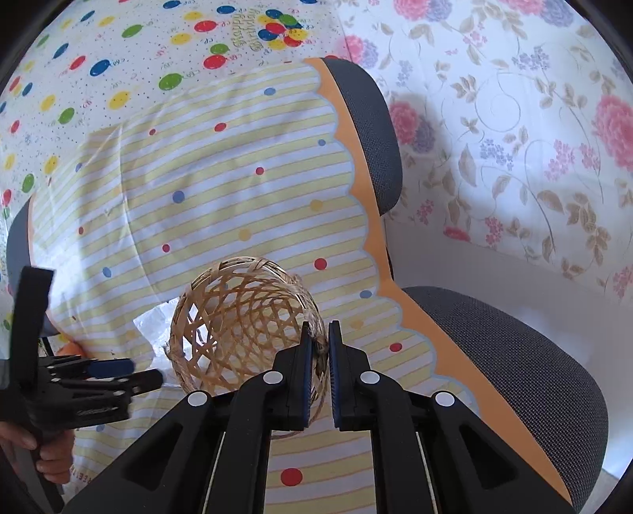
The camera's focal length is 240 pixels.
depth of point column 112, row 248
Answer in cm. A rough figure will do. 22cm.
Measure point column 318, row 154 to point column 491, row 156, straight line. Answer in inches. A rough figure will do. 13in.
